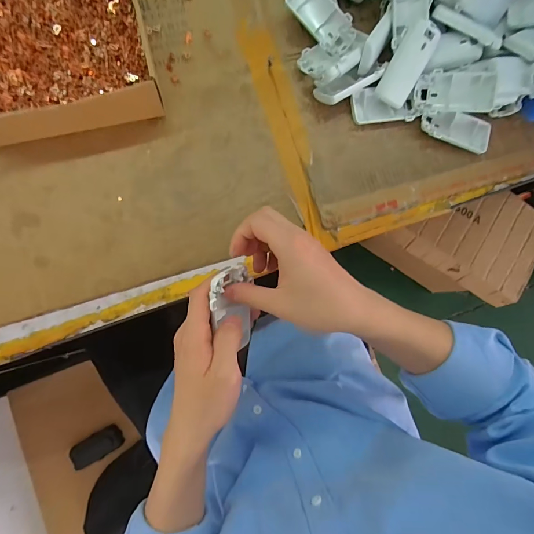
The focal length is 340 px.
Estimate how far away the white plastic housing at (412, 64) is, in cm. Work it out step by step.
Edges: (431, 21), (385, 103)
Physical size ≈ 11.7 cm
Size in the image = sqrt((431 - 385)^2 + (103 - 21)^2) = 94 px
Depth = focal length * physical size / size in the image = 340 * 11.7 / 94 = 42.3 cm
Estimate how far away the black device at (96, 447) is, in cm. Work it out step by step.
Edges: (71, 462), (121, 430)
Physical size ≈ 13.0 cm
Size in the image = sqrt((121 - 71)^2 + (462 - 430)^2) = 59 px
Depth = focal length * physical size / size in the image = 340 * 13.0 / 59 = 74.9 cm
